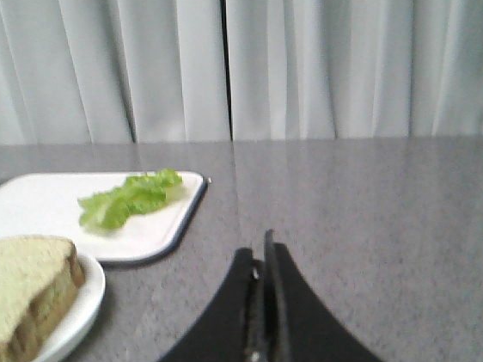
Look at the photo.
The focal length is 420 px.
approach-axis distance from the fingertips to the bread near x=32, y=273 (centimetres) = 20.2
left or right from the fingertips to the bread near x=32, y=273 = left
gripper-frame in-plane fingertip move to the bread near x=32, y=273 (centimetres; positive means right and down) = -19.0, 14.1
